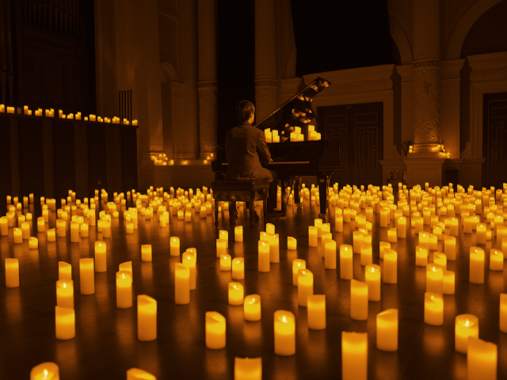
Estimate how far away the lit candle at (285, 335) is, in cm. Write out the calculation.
Edge pixels: (284, 310), (284, 355)
Actual size ≈ 16.8 cm
Apparent size = 355 − 310 = 45 px
Focal length ≈ 440 px
Distance from the camera = focal length × actual size / apparent size = 440 × 16.8 / 45 = 164.3 cm
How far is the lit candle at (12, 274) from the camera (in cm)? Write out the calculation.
Edge pixels: (11, 258), (12, 287)
Actual size ≈ 17.4 cm
Apparent size = √((12 − 11)² + (287 − 258)²) = 29 px
Distance from the camera = focal length × actual size / apparent size = 440 × 17.4 / 29 = 264.0 cm
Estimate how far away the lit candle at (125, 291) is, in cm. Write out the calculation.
Edge pixels: (124, 270), (123, 308)
Actual size ≈ 19.1 cm
Apparent size = √((124 − 123)² + (308 − 270)²) = 38 px
Distance from the camera = focal length × actual size / apparent size = 440 × 19.1 / 38 = 221.2 cm
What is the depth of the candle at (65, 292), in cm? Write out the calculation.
Edge pixels: (64, 279), (65, 307)
Actual size ≈ 13.4 cm
Apparent size = √((65 − 64)² + (307 − 279)²) = 28 px
Distance from the camera = focal length × actual size / apparent size = 440 × 13.4 / 28 = 210.6 cm
